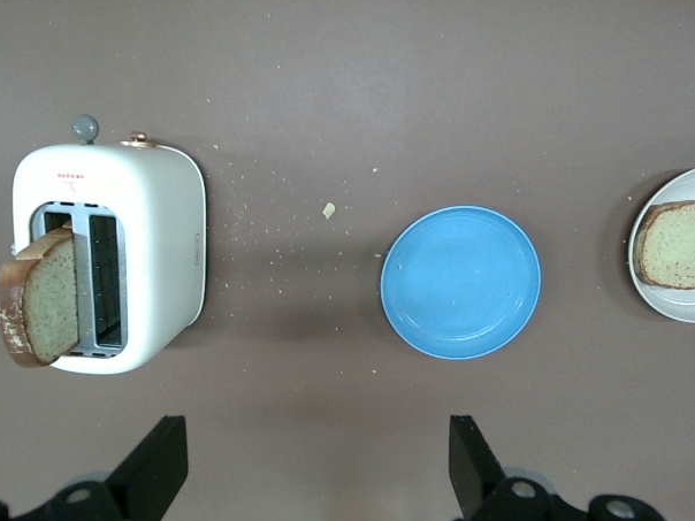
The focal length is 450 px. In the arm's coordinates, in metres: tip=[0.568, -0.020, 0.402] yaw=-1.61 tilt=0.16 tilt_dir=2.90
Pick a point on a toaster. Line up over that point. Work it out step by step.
Toaster: at (149, 252)
Going straight down, the gripper lands at: (349, 228)
Error right in the image ≈ -0.182 m
Error up in the image ≈ 0.009 m, after correcting for the viewing angle (in raw pixels, the point is below the landing spot)
Image right, in the arm's axes = (cos(yaw), sin(yaw)) = (cos(-1.61), sin(-1.61)) = (-0.039, -0.999)
Image up, in the arm's axes = (-sin(yaw), cos(yaw)) = (0.999, -0.039)
Move = error right × image right + error up × image up = -0.182 × (-0.039, -0.999) + 0.009 × (0.999, -0.039) = (0.016, 0.181) m
Target = tip + move = (0.568, -0.020) + (0.016, 0.181) = (0.584, 0.161) m
Distance to move = √(0.016² + 0.181²) = 0.182 m
Lined up already (within 0.02 m)? 0.182 ≥ 0.02, so no
